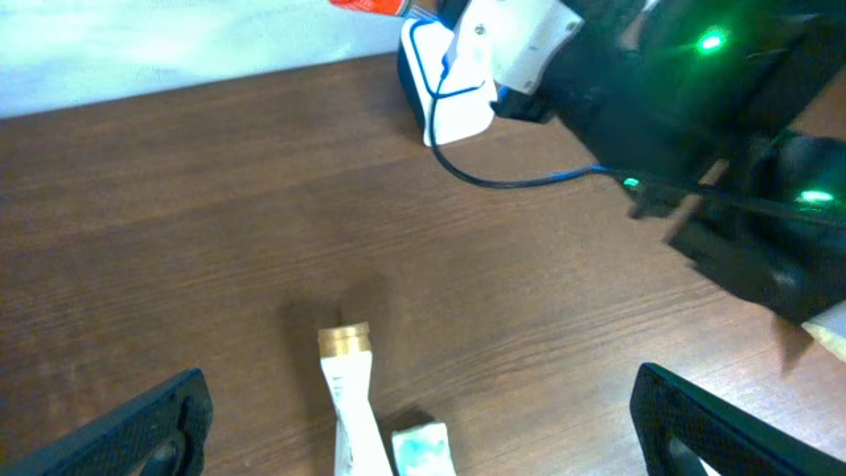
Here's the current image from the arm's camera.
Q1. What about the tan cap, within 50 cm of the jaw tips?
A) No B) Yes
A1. B

